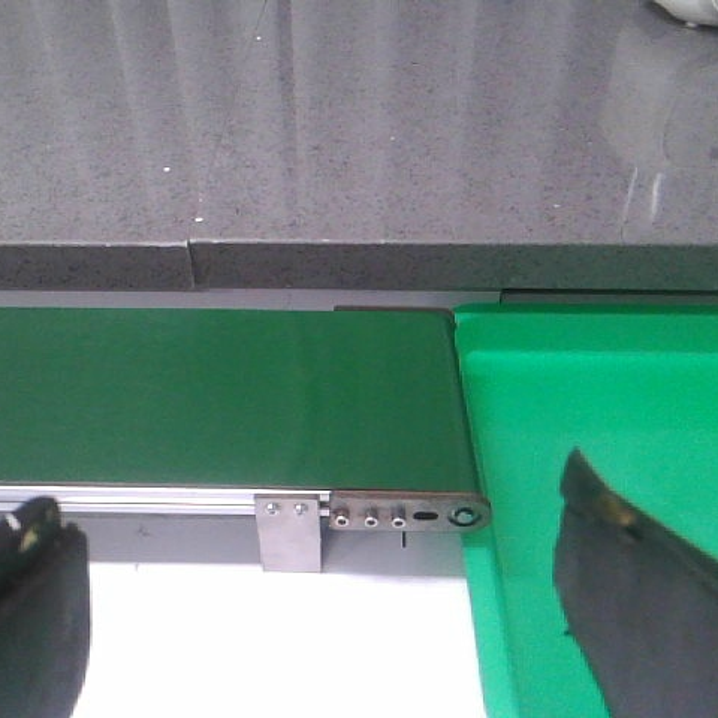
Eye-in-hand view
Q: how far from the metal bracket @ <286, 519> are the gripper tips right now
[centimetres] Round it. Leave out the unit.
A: 28
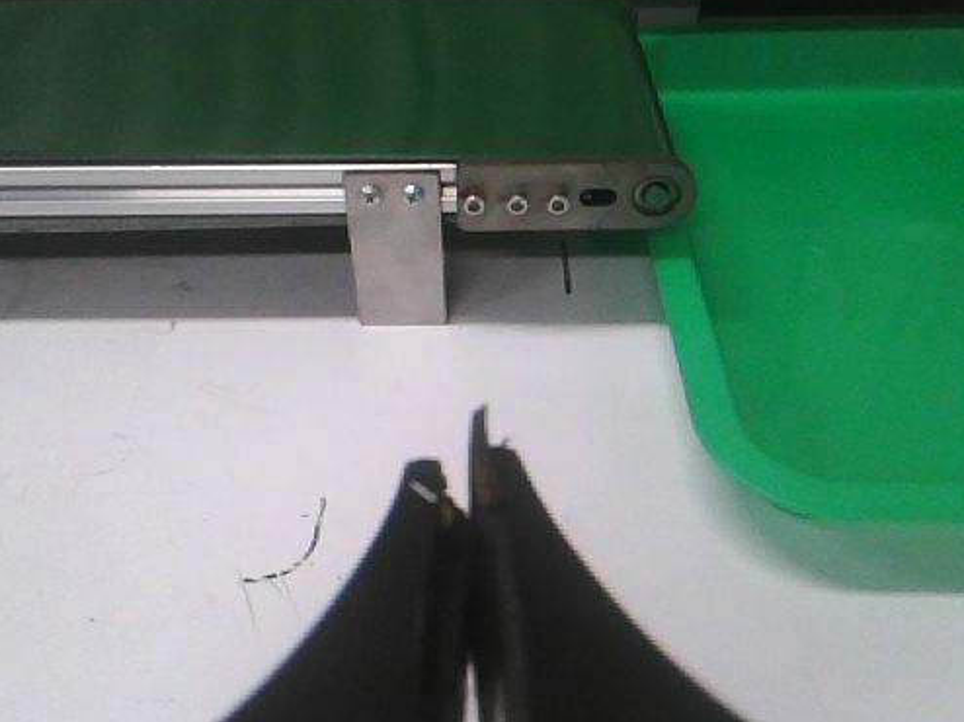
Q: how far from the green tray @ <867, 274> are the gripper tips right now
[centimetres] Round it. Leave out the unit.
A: 31
